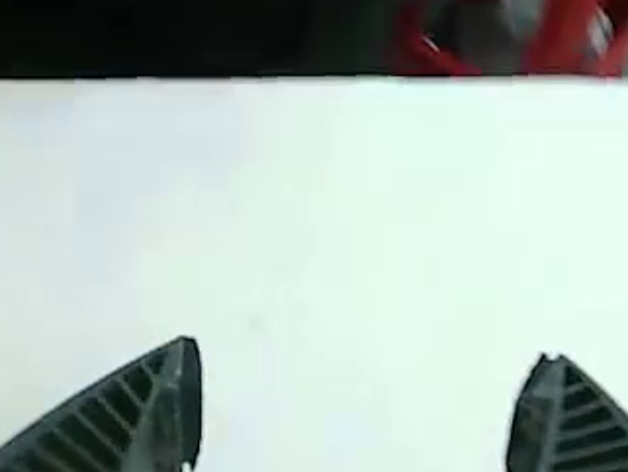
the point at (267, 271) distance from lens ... 401 mm
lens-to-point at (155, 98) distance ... 460 mm
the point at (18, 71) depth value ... 776 mm
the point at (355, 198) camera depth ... 429 mm
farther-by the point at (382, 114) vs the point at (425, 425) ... 100 mm
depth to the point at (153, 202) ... 420 mm
